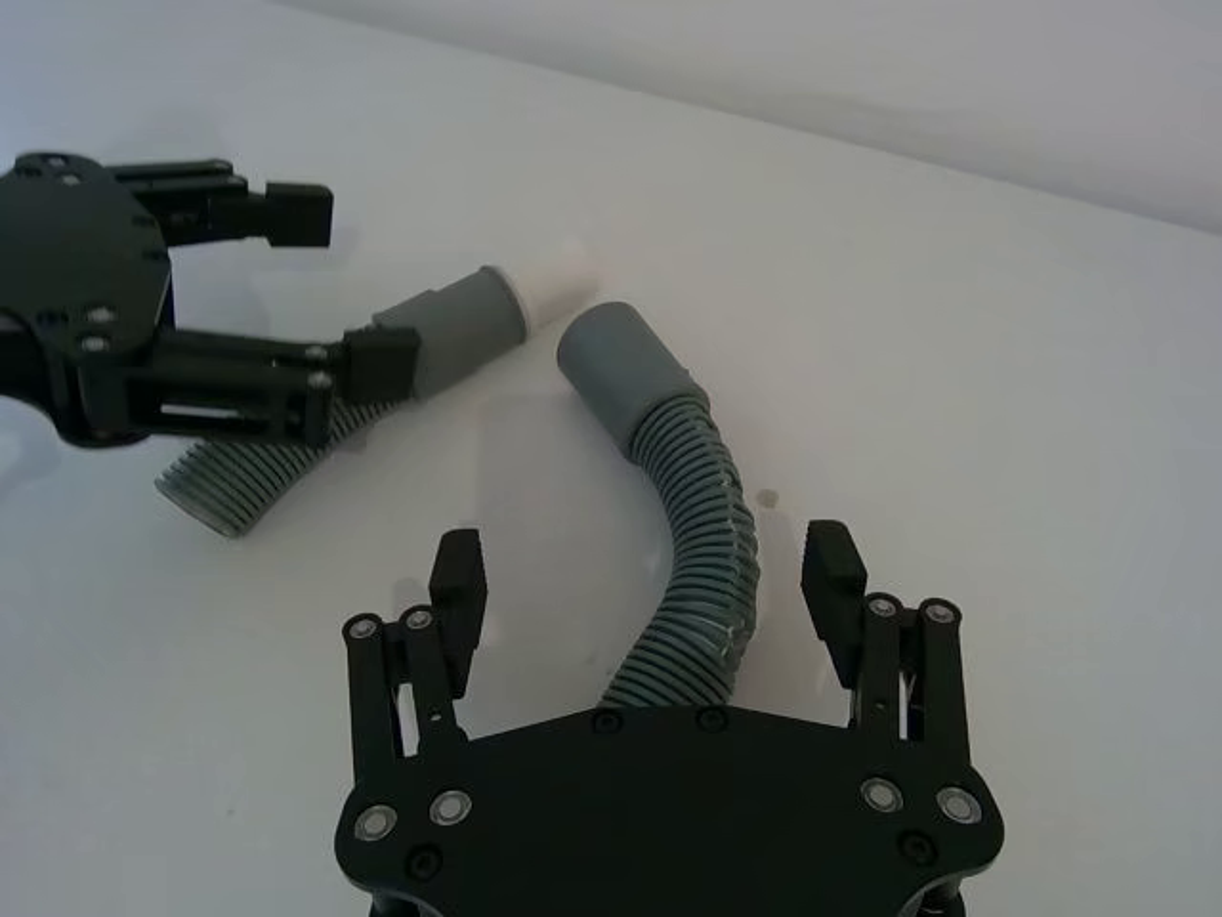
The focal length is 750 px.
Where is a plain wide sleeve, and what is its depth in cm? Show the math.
Location: (621, 365)
Opposite edges: (584, 402), (662, 343)
Size in the image = sqrt((662 - 584)^2 + (402 - 343)^2) = 98 px
Real size ≈ 2.6 cm
Distance = focal length * real size / size in the image = 750 * 2.6 / 98 = 19.9 cm
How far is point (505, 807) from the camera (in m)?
0.101
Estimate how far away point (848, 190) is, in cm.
27.5
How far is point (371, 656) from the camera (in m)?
0.141
